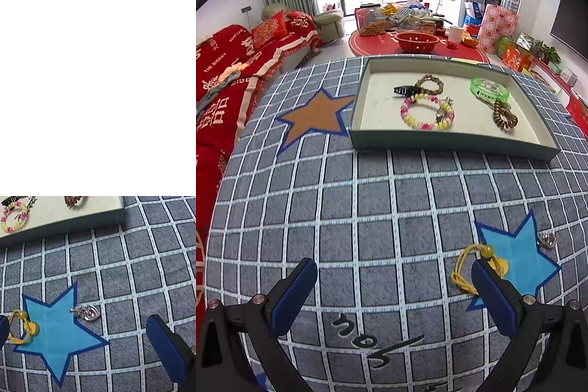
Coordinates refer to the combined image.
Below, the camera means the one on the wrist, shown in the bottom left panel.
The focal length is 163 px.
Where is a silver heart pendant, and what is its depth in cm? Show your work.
Position in the image: (87, 312)
Opposite edges: (72, 313), (100, 313)
Size in the image = 100 − 72 = 28 px
Actual size ≈ 3.3 cm
Distance from the camera = focal length × actual size / size in the image = 163 × 3.3 / 28 = 19.2 cm
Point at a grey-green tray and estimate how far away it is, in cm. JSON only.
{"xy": [51, 209], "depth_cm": 26.3}
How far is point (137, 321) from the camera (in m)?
0.17
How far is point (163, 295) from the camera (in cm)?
16.8
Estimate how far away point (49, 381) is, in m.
0.17
